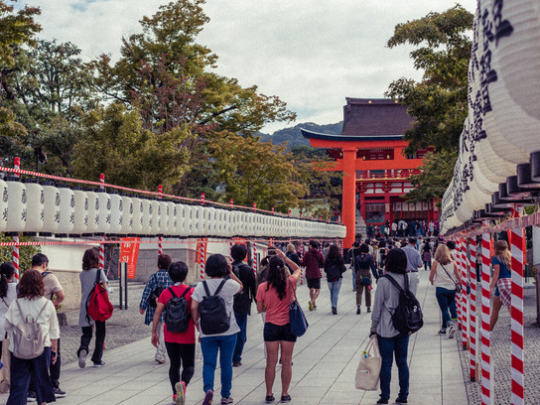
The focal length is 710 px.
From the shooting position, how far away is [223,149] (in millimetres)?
28168

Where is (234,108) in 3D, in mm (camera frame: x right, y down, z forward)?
(-1473, -3868, 29724)

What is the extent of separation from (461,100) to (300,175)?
22.0 m

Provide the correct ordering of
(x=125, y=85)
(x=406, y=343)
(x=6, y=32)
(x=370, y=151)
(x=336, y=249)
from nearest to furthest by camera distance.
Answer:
(x=406, y=343), (x=6, y=32), (x=336, y=249), (x=125, y=85), (x=370, y=151)

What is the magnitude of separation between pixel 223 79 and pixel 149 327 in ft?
50.3

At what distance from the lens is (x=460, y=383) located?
30.0 feet

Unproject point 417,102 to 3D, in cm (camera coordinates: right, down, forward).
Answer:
(333, -225, 1640)

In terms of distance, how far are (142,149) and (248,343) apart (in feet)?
32.7

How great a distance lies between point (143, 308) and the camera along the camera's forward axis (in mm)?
10426

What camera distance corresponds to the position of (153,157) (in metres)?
21.4

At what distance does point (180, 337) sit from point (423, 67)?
965 cm

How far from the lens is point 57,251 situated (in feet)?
60.5

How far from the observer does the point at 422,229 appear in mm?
62487

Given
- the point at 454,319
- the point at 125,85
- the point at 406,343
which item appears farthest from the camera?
the point at 125,85

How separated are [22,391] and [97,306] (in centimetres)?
327

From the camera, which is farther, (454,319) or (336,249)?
(336,249)

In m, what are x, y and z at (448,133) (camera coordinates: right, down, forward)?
(3.92, -1.51, 15.98)

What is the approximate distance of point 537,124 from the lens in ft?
10.0

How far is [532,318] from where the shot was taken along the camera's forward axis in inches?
676

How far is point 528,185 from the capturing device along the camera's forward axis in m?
3.86

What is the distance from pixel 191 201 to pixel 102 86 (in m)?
9.80

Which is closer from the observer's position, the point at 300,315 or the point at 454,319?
the point at 300,315

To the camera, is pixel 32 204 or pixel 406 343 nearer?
pixel 406 343
